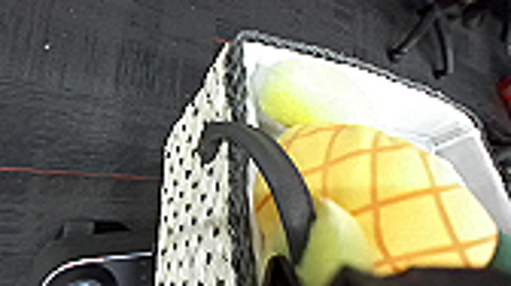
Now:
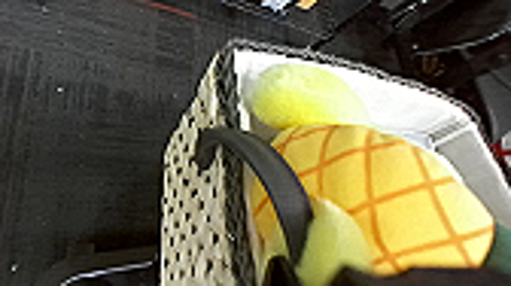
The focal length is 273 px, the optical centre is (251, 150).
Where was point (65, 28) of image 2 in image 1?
out of view
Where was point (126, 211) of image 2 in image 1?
[129, 186]
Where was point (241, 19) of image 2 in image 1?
out of view
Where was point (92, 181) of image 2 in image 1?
[95, 151]
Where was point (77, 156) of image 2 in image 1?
[80, 124]
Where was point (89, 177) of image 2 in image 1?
[92, 148]
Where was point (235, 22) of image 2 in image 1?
out of view
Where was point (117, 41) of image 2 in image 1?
out of view
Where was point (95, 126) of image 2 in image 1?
[101, 93]
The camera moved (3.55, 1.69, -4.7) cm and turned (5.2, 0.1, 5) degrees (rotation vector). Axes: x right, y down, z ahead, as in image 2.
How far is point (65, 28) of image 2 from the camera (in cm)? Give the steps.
Match in image 1: out of view, so can't triangulate
Depth by eye ≈ 73.9 cm
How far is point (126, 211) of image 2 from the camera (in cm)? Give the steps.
Match in image 1: (129, 186)
Lens distortion: small
With the camera's turn undone = (129, 186) rotated by (-5.2, -0.1, -5) degrees = (131, 222)
Parallax in y = 222 - 211 = 11 px
Pixels from centre = 222 - 150 = 72 px
Depth = (focal length × move down - pixels from centre × move ahead) / parallax = (273 × 1.69 - 72 × (-4.7)) / 11 = (461.37 - (-338.4)) / 11 = 799.77 / 11 = 72.7 cm
